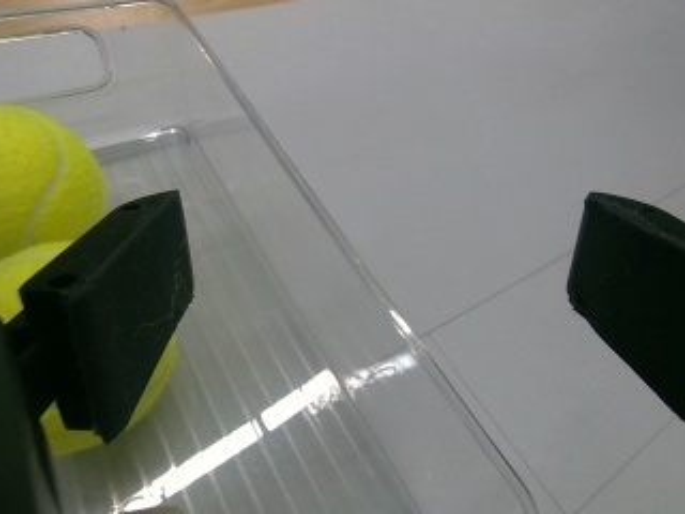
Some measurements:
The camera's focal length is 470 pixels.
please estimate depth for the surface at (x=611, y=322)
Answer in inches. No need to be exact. 3 in
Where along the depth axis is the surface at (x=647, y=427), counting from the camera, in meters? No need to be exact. 0.21 m
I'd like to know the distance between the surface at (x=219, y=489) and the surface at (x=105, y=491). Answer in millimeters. 38 mm
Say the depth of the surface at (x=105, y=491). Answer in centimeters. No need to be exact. 16 cm
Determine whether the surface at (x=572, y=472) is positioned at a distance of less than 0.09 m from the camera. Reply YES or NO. NO
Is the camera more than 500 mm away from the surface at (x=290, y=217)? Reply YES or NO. NO
